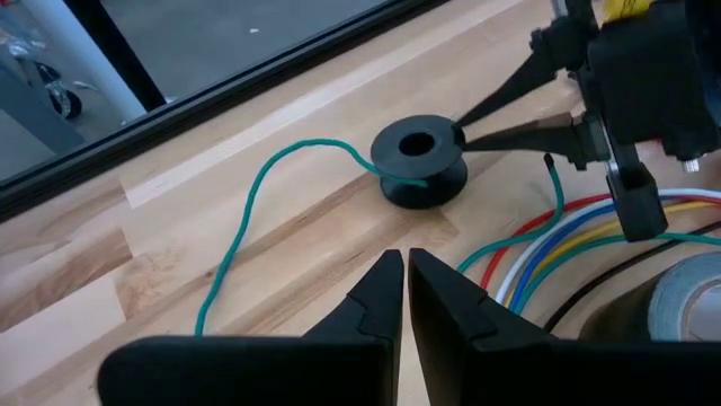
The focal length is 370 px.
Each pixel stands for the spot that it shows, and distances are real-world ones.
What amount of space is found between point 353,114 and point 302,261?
14.8cm

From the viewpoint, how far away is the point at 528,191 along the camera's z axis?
282 mm

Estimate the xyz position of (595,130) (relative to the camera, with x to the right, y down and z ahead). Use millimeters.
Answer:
(130, -43, 203)

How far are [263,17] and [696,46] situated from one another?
2.05 metres

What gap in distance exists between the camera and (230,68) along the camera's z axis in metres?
1.65

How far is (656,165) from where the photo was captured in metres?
0.29

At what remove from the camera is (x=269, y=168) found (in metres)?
0.31

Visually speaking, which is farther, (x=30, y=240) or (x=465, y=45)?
(x=465, y=45)

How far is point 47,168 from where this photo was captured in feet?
0.99

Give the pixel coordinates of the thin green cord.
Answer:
[248,210]

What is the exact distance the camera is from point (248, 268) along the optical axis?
0.855 ft

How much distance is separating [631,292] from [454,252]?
0.340ft

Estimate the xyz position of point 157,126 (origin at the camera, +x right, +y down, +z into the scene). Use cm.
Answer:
(-18.4, -7.1, 32.2)

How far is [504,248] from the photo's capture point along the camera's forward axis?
0.26m

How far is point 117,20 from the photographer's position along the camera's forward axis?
6.286ft

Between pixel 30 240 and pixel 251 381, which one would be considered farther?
pixel 30 240

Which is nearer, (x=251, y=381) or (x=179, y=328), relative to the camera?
(x=251, y=381)

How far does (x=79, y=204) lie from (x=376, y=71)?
28.9 centimetres
